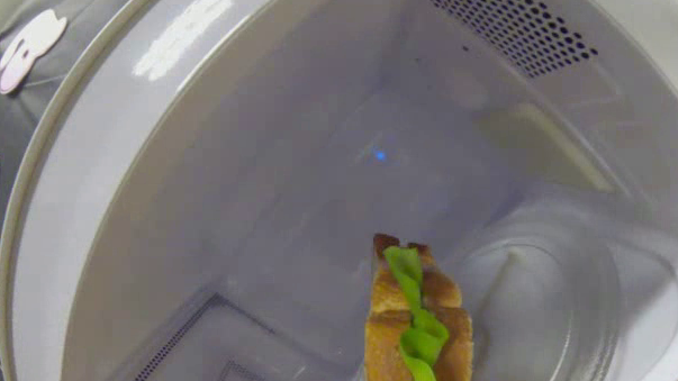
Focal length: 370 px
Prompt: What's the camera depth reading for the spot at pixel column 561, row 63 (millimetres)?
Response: roughly 102 mm

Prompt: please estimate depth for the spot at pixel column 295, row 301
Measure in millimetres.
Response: roughly 338 mm

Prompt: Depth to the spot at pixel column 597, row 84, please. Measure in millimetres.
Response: roughly 93 mm

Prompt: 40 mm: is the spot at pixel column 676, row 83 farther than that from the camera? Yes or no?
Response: yes

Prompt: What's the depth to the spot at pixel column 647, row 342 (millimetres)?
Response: roughly 98 mm

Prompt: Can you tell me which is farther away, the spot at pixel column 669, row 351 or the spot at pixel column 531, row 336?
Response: the spot at pixel column 531, row 336

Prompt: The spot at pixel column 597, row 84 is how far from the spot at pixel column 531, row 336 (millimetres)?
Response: roughly 155 mm

